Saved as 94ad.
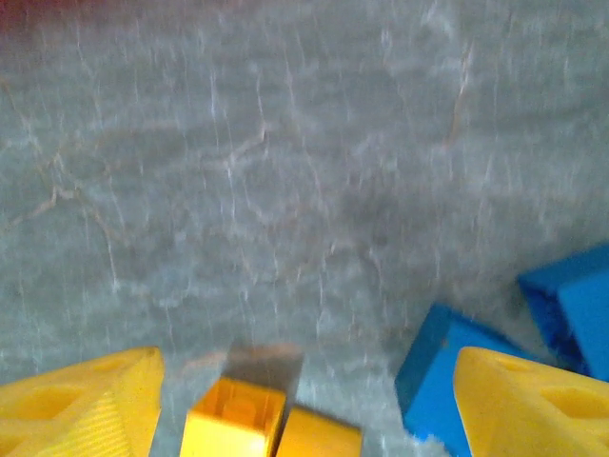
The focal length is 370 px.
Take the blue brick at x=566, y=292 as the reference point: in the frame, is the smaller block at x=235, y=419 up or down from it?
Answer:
down
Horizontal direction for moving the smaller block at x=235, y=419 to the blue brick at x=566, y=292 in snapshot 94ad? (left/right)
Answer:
right
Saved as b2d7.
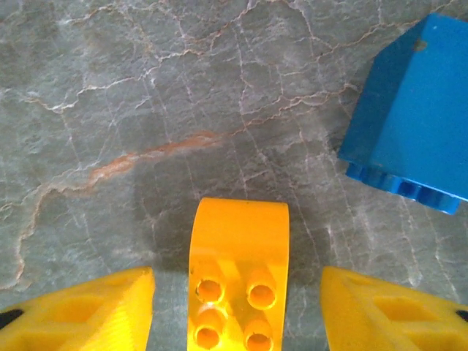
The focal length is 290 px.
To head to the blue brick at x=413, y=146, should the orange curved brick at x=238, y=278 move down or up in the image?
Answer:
up
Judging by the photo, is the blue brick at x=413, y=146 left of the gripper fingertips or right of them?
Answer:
right
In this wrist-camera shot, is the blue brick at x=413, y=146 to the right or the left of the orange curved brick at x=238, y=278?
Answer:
right
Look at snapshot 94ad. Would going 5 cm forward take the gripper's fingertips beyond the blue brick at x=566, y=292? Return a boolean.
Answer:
true
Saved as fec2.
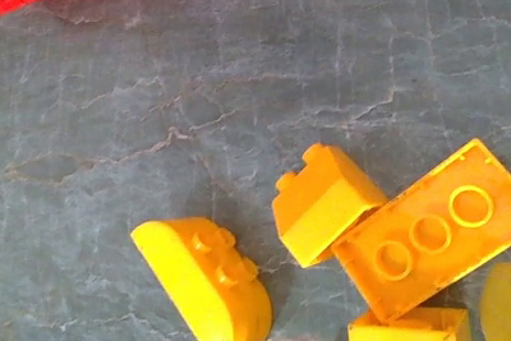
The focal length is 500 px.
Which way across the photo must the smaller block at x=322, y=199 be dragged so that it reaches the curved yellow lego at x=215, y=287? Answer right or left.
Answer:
left
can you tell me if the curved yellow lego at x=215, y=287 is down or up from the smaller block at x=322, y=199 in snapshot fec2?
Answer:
down
